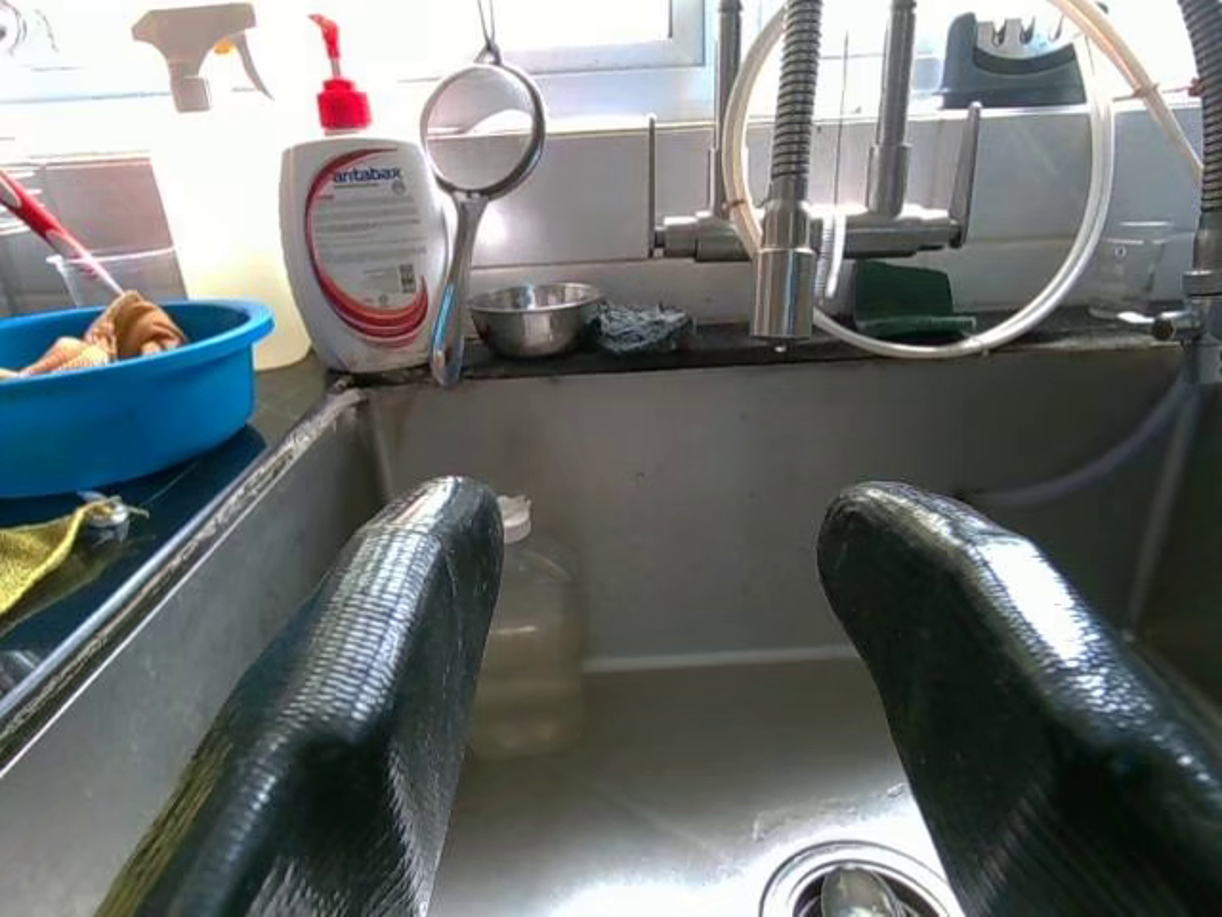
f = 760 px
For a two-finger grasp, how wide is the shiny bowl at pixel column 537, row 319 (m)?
About 0.074 m across.
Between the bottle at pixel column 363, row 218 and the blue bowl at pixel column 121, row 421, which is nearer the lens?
The nearer one is the blue bowl.
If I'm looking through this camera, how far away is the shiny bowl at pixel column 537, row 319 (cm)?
Maybe 46.6 cm.
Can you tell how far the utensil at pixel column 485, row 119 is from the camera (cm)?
Close to 47.3 cm.
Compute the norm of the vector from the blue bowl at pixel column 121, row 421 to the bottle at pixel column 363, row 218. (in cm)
About 18.5 cm.
